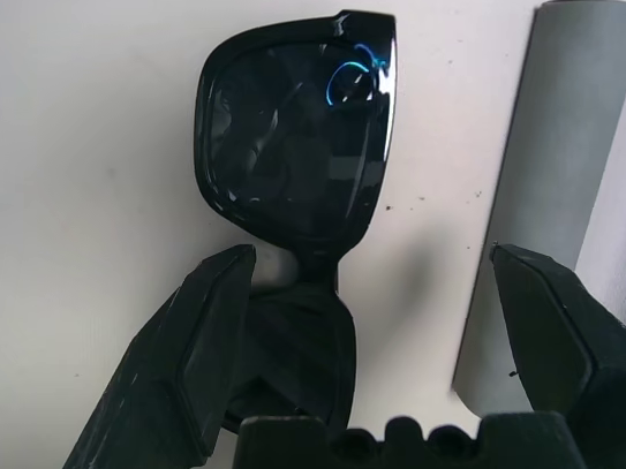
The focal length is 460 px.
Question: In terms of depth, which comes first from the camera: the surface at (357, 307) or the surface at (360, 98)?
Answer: The surface at (360, 98)

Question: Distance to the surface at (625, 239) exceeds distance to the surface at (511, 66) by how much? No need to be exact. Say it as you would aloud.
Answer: Fifty millimetres

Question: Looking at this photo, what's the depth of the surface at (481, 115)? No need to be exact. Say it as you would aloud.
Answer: One hundred fifty-one millimetres

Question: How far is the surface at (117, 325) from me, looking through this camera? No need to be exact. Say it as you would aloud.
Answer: One hundred thirty-nine millimetres

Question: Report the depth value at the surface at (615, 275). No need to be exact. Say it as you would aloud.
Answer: Two hundred six millimetres

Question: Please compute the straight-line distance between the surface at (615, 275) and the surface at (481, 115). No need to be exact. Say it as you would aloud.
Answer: One hundred sixteen millimetres

